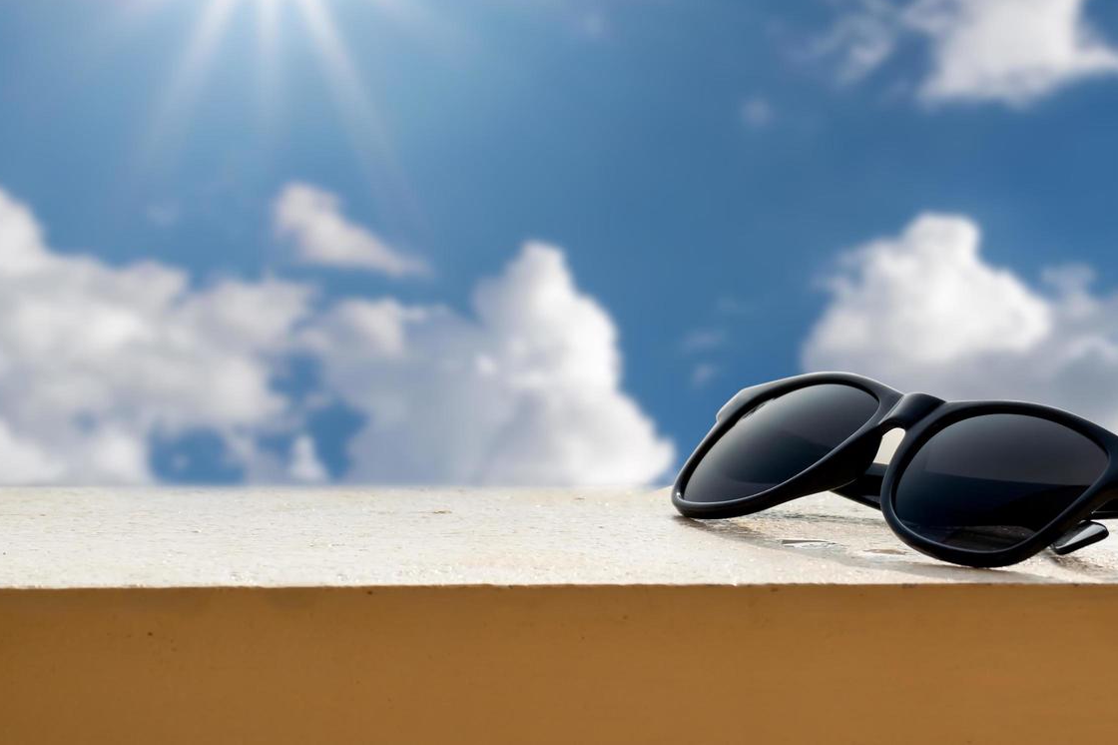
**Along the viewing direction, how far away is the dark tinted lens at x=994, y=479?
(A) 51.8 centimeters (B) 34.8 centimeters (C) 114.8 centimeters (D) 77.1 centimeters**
(B)

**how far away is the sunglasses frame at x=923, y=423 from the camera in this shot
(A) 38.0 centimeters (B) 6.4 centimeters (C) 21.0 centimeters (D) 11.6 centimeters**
(A)

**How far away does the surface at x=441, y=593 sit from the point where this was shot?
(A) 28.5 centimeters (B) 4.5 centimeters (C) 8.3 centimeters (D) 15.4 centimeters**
(A)

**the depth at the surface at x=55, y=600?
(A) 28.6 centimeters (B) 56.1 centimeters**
(A)

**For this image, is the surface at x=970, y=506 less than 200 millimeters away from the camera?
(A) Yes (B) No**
(B)

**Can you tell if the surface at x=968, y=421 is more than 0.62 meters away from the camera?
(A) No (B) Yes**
(A)

